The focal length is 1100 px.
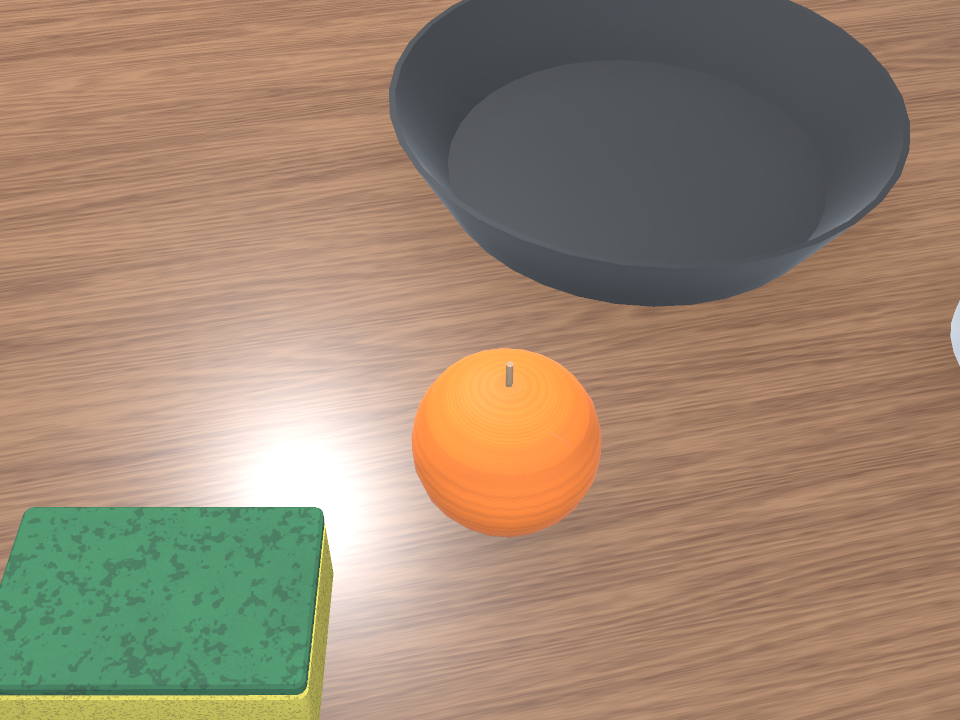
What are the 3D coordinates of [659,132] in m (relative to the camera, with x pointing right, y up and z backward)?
(0.092, 0.116, -0.559)

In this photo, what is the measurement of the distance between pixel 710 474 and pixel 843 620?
0.072 metres

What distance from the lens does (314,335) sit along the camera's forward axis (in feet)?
1.530

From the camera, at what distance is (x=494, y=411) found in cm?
36.0

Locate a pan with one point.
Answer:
(648, 139)

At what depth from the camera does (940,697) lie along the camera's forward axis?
0.359 meters

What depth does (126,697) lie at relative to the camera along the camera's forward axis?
32.2cm

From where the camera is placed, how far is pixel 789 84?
570 millimetres

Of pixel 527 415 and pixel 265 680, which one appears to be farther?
pixel 527 415

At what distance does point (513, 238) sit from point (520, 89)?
0.550ft

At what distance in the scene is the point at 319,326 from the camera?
0.470 meters

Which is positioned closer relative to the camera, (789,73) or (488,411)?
(488,411)

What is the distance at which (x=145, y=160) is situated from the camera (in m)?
0.546

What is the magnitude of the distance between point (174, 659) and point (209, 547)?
39mm

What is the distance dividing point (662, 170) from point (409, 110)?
0.417ft

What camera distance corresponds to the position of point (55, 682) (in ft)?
1.040

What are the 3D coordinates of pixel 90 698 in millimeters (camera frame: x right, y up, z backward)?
(-114, -100, -322)
